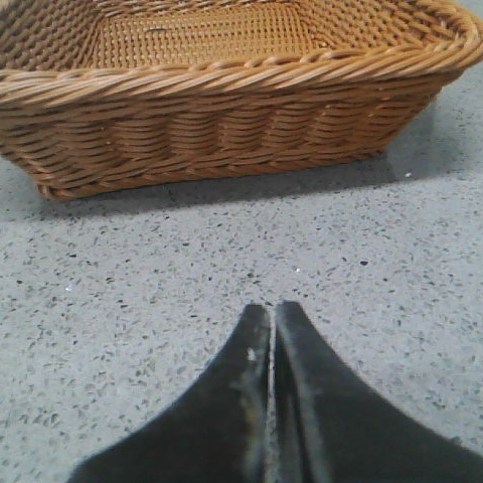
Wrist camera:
Reaching the brown basket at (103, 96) means the fingers travel 6 cm to the left, 5 cm up and 8 cm forward.
